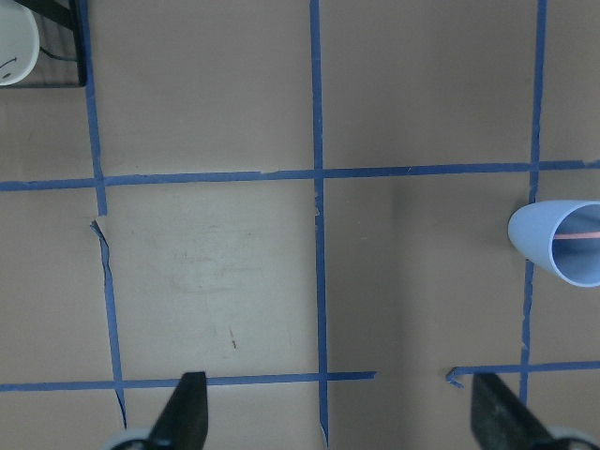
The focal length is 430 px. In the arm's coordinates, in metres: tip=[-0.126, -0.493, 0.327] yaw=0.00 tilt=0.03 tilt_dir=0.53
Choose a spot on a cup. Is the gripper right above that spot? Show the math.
Cup: pixel (561, 243)
Spot straight below the gripper: (308, 249)
Error right in the picture ≈ 0.276 m
Error up in the picture ≈ 0.002 m
Picture right, in the arm's axes = (cos(yaw), sin(yaw)) = (cos(0.00), sin(0.00)) = (1.000, 0.000)
Picture up, in the arm's axes = (-sin(yaw), cos(yaw)) = (0.000, 1.000)
Move = error right × picture right + error up × picture up = 0.276 × (1.000, 0.000) + 0.002 × (0.000, 1.000) = (0.276, 0.002) m
Goal = tip + move = (-0.126, -0.493) + (0.276, 0.002) = (0.150, -0.491) m
Distance to move = √(0.276² + 0.002²) = 0.276 m
Lined up (within 0.02 m)? 0.276 ≥ 0.02, so no
